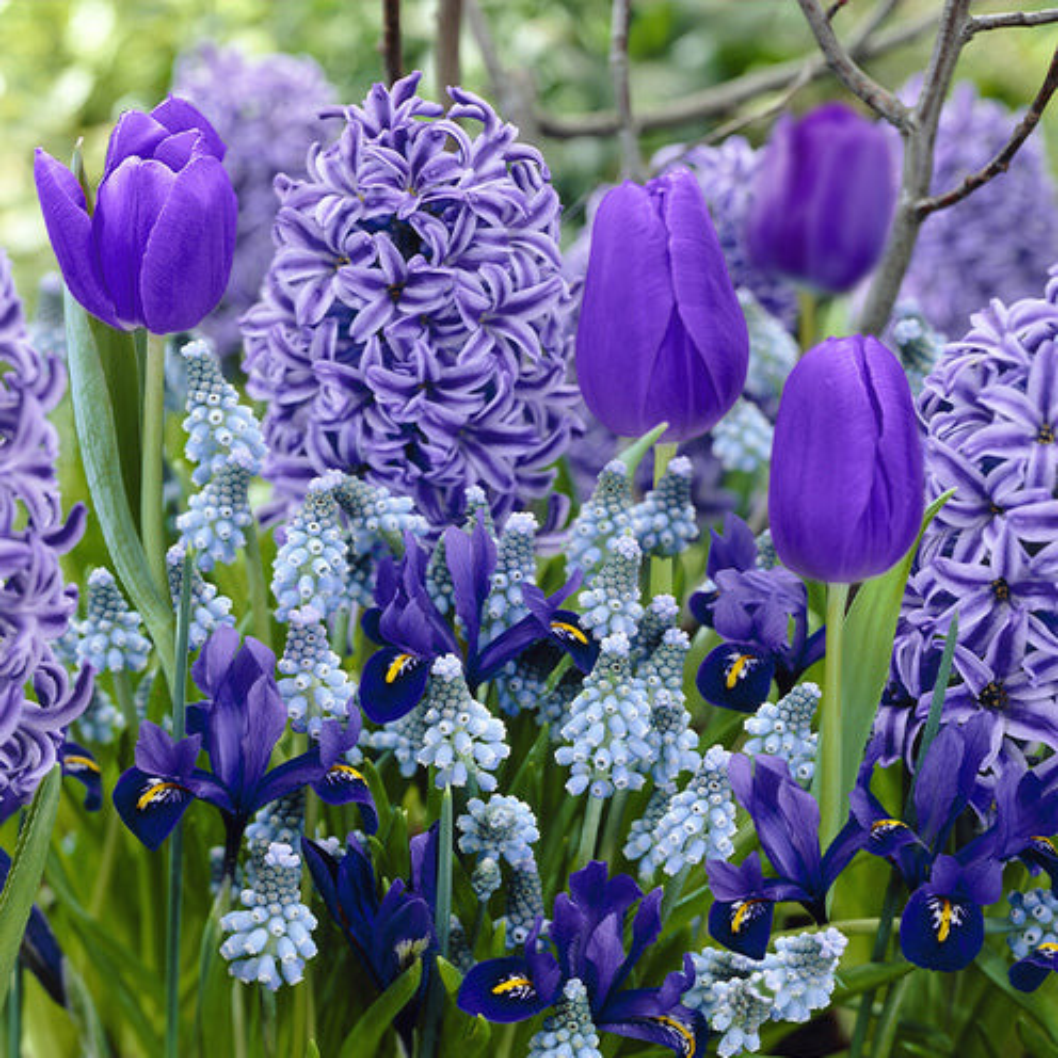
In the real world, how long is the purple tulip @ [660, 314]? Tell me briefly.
Around 6.7 centimetres, longest side.

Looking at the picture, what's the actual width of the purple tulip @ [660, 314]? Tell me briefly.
About 4.1 centimetres, judging by the image.

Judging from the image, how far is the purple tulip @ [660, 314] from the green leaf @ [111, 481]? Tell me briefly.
Looks like 14.5 centimetres.

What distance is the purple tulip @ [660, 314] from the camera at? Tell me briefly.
The depth is 53.6 centimetres.

